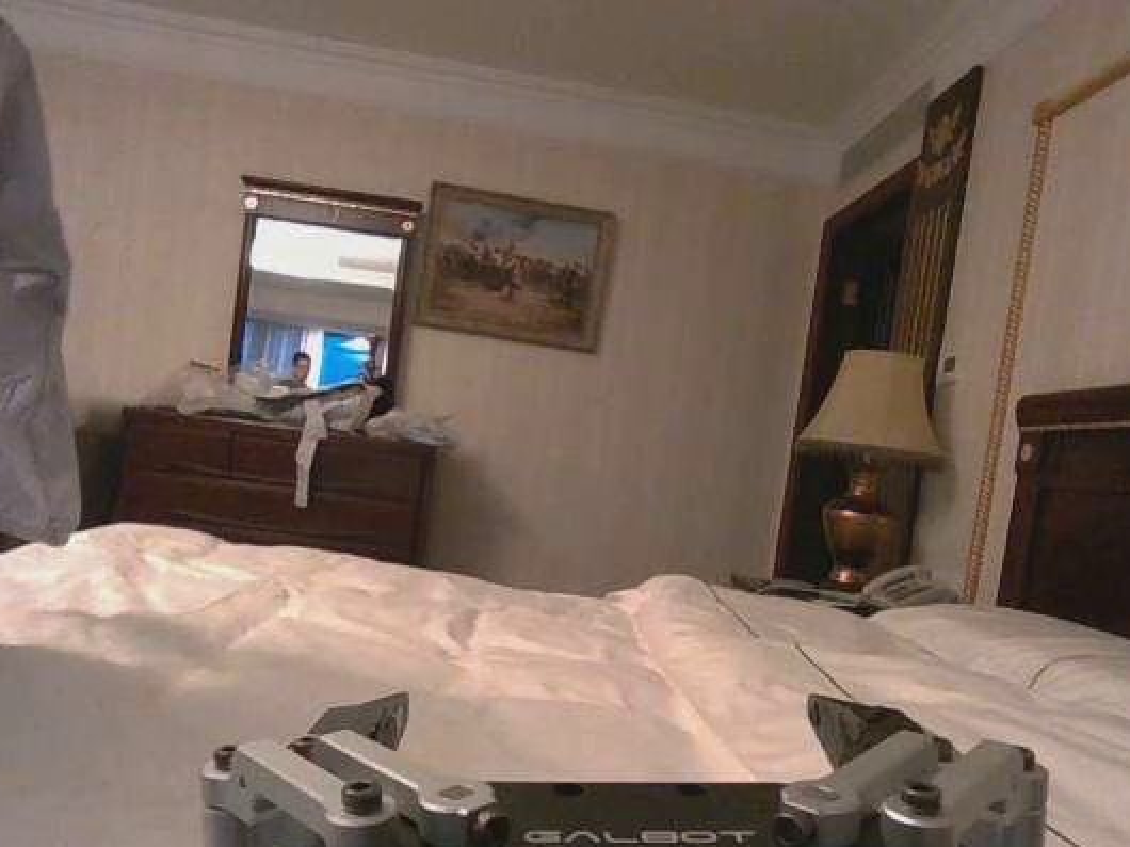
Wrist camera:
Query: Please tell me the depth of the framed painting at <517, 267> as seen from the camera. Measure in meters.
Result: About 3.714 m.
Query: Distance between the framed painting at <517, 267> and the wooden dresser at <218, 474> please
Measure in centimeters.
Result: Roughly 155.2 cm.
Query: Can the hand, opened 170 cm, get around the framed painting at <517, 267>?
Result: Yep.
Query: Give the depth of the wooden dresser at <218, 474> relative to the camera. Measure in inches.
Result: About 124.9 in.
